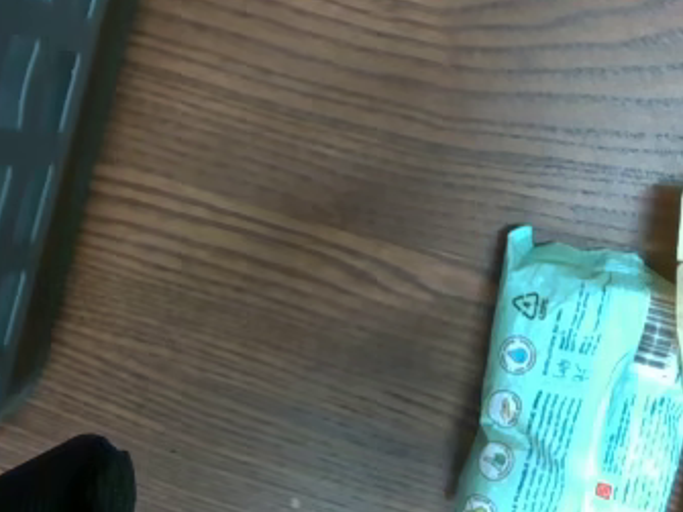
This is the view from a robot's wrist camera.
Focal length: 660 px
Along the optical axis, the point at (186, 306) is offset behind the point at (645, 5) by 5.0 centimetres.
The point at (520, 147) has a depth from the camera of 23.8 centimetres.
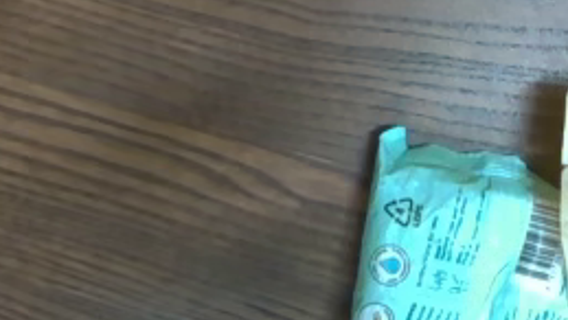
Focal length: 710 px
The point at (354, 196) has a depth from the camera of 25.0 centimetres.
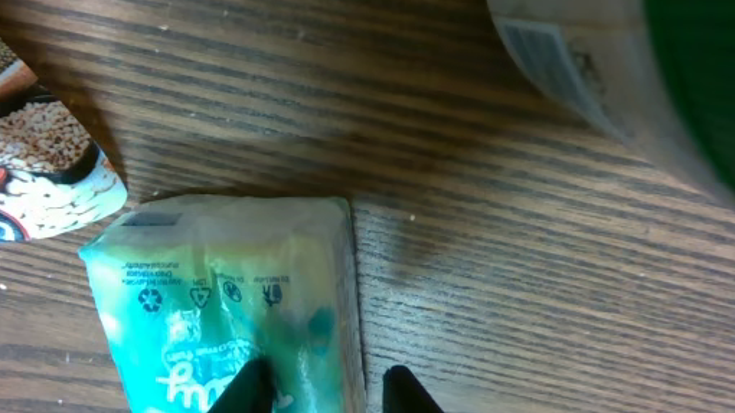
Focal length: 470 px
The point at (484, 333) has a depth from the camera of 11.8 centimetres.
